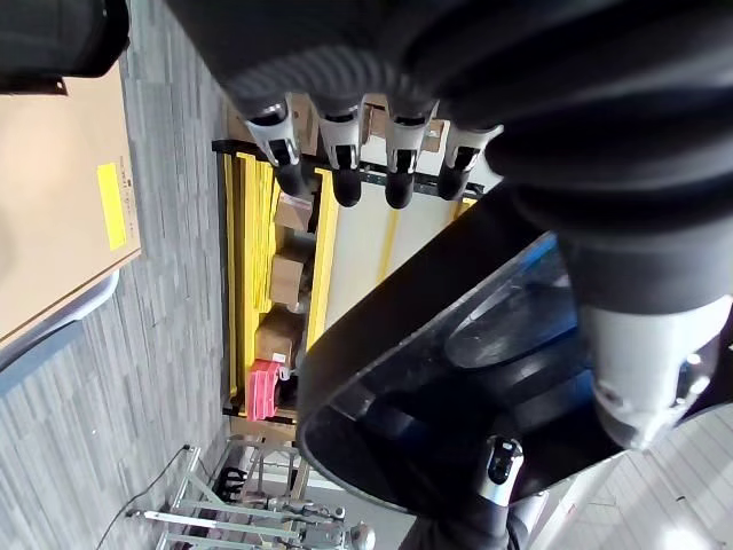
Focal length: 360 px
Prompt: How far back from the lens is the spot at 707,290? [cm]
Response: 7 centimetres.

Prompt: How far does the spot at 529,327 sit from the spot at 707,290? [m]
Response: 0.17 metres.

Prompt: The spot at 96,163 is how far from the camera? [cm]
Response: 43 centimetres.

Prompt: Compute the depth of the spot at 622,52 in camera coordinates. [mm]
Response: 51 millimetres.

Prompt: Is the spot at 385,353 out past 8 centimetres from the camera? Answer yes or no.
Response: Yes.

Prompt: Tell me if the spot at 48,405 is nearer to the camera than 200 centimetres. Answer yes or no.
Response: Yes.

